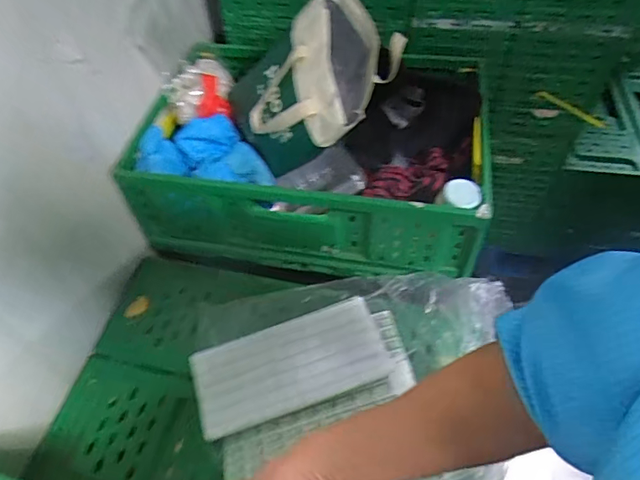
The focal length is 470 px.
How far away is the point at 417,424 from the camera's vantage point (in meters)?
0.364

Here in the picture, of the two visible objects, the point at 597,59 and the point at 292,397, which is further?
the point at 597,59

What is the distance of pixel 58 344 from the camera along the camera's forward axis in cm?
68.8

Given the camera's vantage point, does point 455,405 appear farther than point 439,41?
No

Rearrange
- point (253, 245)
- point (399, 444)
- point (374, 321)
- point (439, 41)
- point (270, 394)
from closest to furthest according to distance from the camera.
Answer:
point (399, 444) < point (270, 394) < point (374, 321) < point (253, 245) < point (439, 41)

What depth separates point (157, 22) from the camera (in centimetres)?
78.5

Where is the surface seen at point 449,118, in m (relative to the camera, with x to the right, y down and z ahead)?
(0.244, -0.231, 0.892)

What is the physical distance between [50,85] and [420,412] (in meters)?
0.611

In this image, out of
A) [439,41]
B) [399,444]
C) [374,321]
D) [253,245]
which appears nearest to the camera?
[399,444]

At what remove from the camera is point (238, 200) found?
29.18 inches

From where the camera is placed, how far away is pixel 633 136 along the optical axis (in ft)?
4.015

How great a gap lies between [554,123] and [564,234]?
0.381 metres

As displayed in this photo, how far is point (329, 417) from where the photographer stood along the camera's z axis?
0.680 metres

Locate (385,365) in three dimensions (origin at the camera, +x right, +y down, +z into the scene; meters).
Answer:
(0.095, 0.184, 0.707)

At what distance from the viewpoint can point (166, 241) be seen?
854mm

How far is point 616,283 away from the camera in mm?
290

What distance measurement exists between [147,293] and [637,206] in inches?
46.66

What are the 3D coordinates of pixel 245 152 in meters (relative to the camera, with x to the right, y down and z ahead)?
(-0.132, -0.154, 0.818)

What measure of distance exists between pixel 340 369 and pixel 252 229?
270mm

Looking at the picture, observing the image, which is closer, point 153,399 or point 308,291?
point 153,399

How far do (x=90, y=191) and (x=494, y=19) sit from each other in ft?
2.647

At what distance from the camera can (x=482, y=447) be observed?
0.363 m

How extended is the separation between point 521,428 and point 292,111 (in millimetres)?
505
